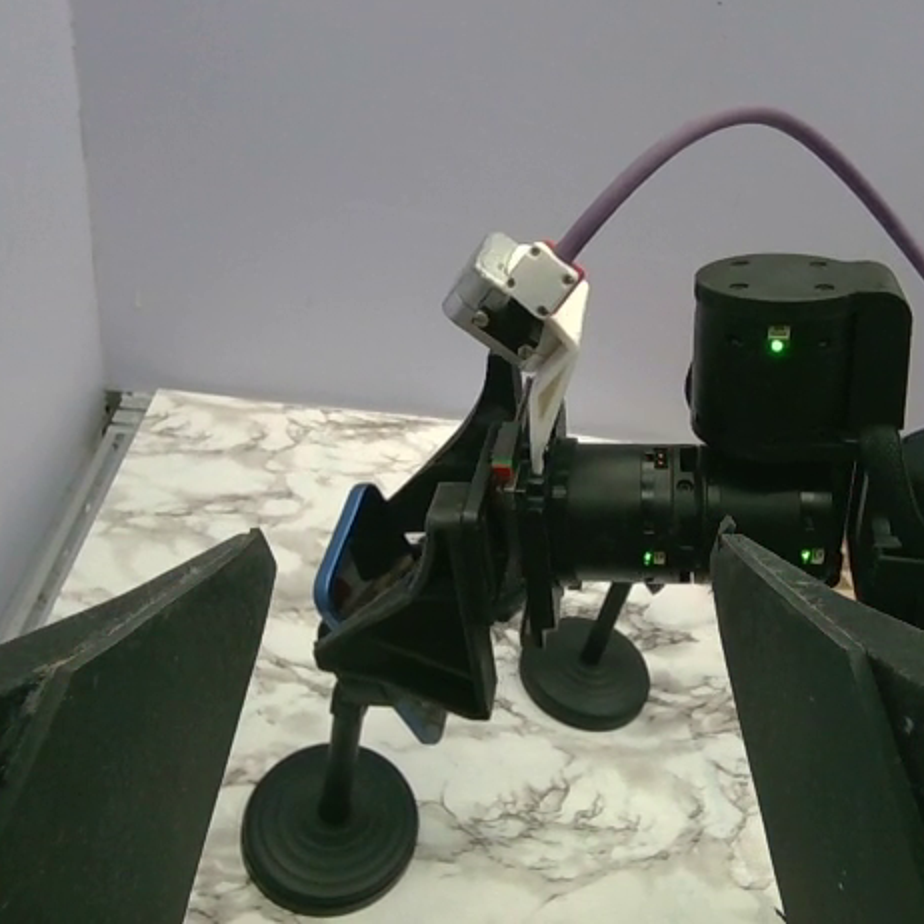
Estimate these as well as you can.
Is the gripper's right side, from the camera's view, the side facing the blue phone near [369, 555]? -> No
Would a small move of the gripper to the camera's left take it farther from the blue phone? -> No
